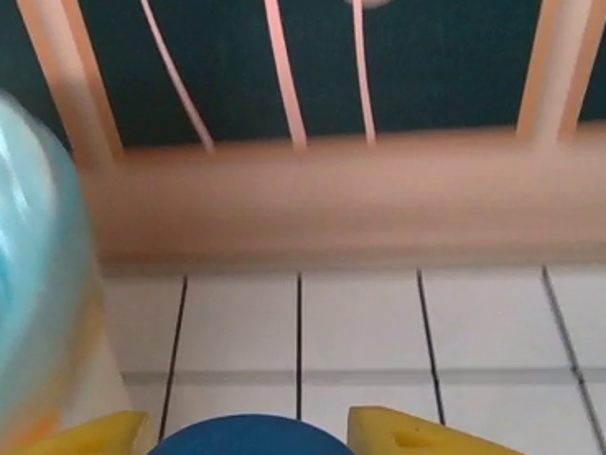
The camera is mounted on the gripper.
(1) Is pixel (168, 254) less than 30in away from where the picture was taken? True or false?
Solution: true
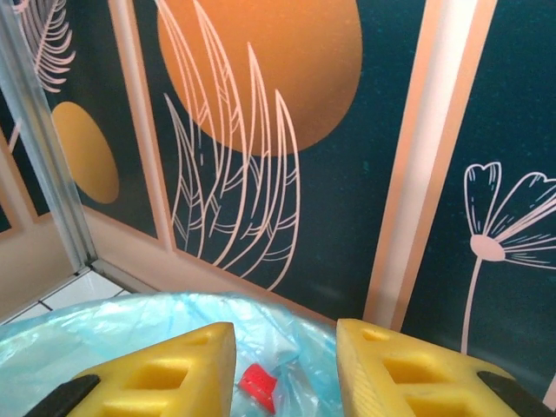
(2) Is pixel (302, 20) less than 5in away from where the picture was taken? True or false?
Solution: false
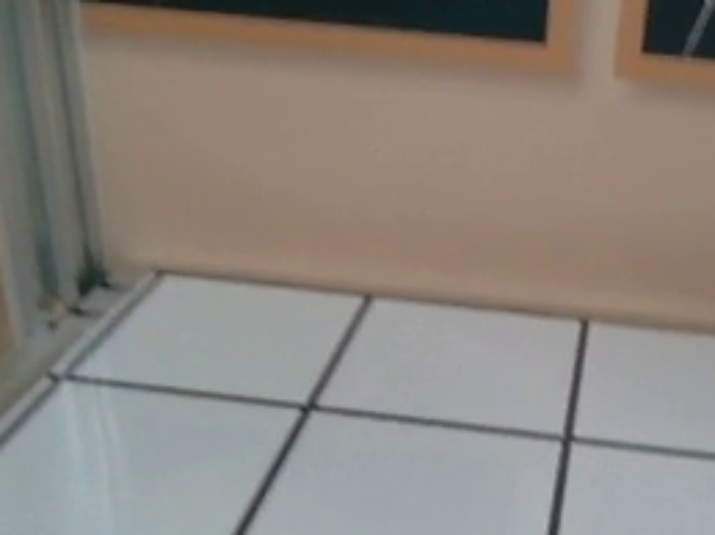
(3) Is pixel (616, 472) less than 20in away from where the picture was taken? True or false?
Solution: true
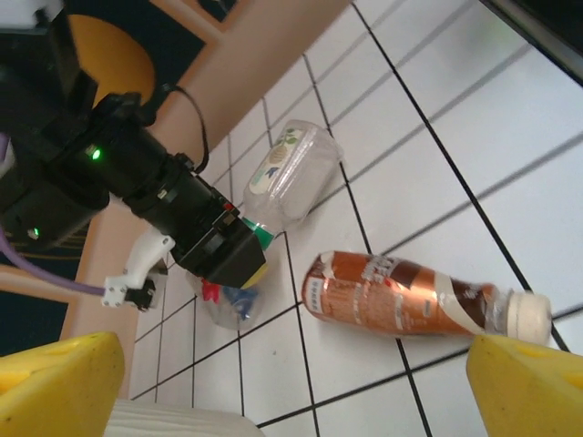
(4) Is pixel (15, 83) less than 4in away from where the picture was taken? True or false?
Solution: false
